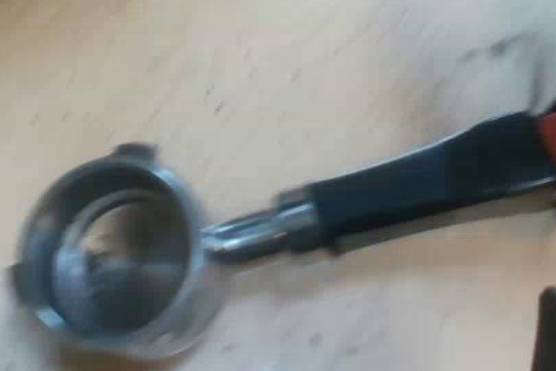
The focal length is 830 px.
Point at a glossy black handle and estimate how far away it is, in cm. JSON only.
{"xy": [499, 158], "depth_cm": 24.2}
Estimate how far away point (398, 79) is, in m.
0.34
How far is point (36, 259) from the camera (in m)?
0.27
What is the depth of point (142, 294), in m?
0.28
